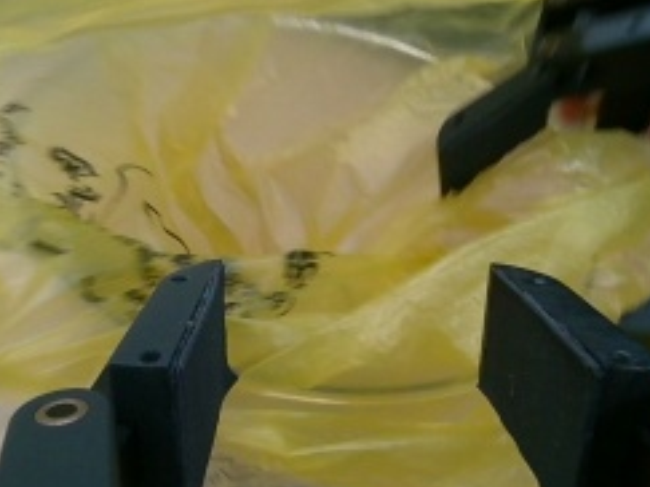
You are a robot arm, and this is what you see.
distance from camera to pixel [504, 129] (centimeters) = 17
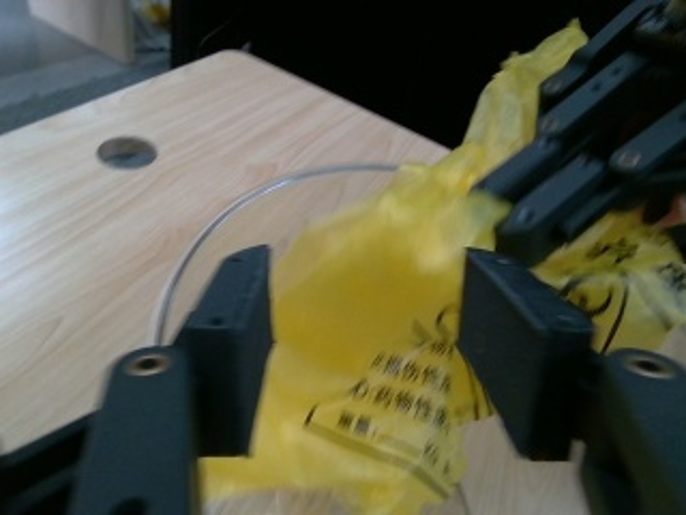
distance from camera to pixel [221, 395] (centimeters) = 7
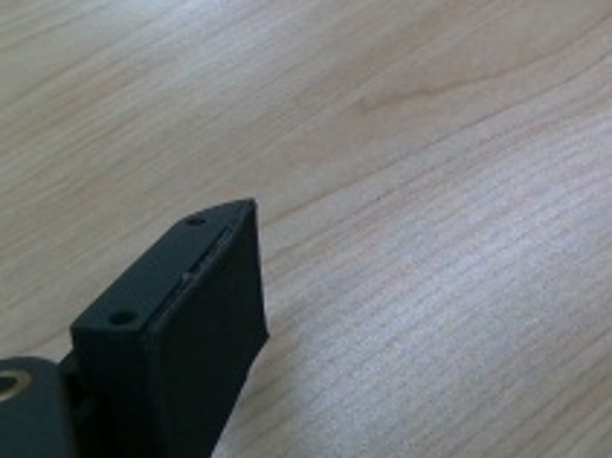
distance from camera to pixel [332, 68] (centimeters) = 15
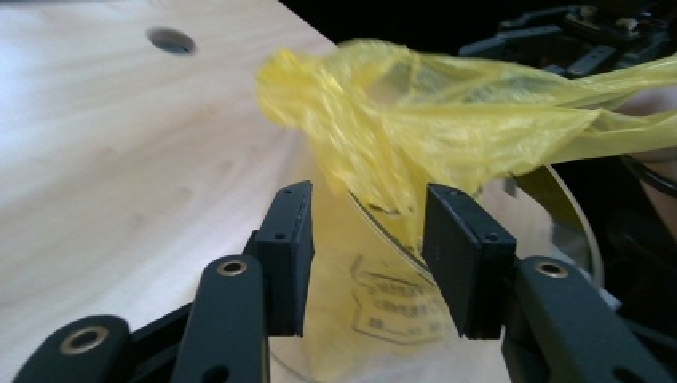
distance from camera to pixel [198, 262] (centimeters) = 24
